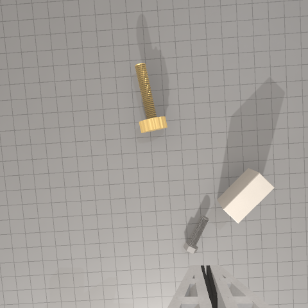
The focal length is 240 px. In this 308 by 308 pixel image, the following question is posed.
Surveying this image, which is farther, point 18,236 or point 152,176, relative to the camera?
point 18,236

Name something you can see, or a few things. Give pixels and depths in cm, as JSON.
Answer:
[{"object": "box", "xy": [244, 194], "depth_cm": 30.8}, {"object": "bolt", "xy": [196, 236], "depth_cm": 35.5}]

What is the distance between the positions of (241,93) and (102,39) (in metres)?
0.219

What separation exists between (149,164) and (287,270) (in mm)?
269

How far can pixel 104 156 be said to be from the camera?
0.374m

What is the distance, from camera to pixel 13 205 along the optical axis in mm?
393

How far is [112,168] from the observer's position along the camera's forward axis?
37.5 centimetres

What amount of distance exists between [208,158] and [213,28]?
0.625ft

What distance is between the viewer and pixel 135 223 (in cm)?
37.7

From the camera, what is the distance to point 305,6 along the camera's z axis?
0.332m

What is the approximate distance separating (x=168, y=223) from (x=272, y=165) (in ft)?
0.591

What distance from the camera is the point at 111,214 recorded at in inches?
14.95

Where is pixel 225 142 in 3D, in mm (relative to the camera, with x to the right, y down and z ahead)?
(107, -17, 356)

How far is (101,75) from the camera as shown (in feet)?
1.203

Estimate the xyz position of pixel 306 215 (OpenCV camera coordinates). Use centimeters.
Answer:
(23.2, 9.5, 35.1)

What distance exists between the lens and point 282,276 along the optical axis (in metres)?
0.361
